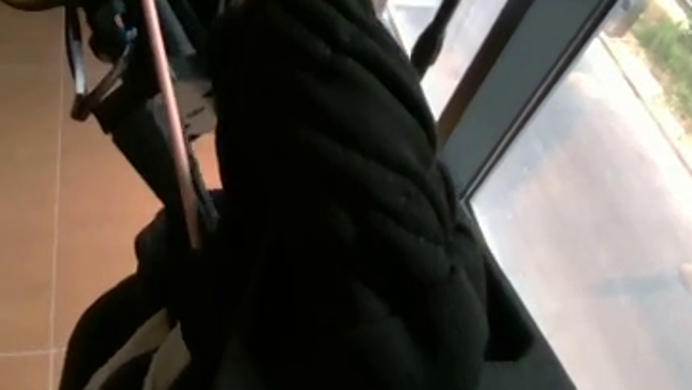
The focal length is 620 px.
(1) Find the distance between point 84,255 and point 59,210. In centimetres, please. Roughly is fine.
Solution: It comes to 13 cm.
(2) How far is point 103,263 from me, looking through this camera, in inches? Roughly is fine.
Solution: Approximately 49 in.
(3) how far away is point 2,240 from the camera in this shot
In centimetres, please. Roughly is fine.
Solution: Point 2,240 sits about 121 cm away.
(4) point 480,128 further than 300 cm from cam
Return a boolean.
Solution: false
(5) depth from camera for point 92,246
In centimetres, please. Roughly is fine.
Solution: Looks like 125 cm.
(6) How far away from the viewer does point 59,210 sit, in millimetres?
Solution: Point 59,210 sits about 1285 mm away.
